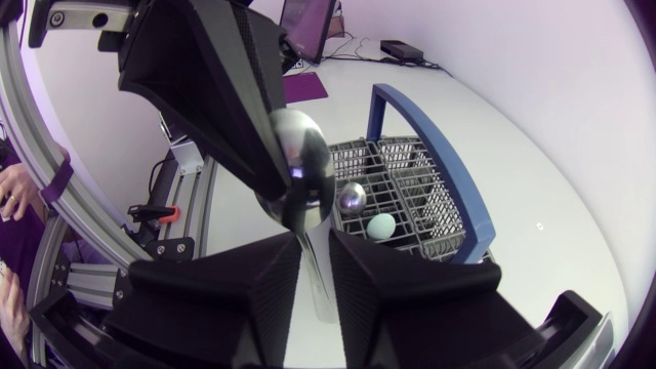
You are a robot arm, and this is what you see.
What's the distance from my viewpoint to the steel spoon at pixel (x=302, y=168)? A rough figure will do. ~7 centimeters.
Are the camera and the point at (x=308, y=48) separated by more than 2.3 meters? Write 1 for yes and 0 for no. 0
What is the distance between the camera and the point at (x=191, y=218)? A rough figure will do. ~34 centimeters.
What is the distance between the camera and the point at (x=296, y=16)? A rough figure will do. ~103 centimeters.
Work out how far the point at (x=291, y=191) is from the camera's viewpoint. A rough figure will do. ~7 centimeters.
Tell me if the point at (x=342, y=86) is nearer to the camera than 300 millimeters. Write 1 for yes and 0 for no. 0
